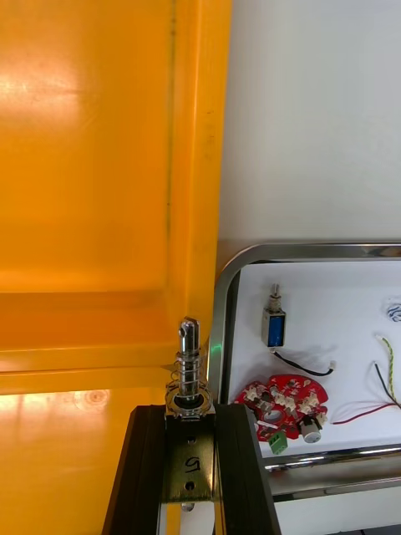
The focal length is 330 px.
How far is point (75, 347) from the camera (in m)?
0.188
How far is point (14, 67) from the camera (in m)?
0.194
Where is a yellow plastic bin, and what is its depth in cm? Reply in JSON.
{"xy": [110, 149], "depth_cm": 21.7}
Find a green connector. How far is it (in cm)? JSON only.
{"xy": [277, 443], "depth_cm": 30.6}
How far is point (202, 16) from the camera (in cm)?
14.2
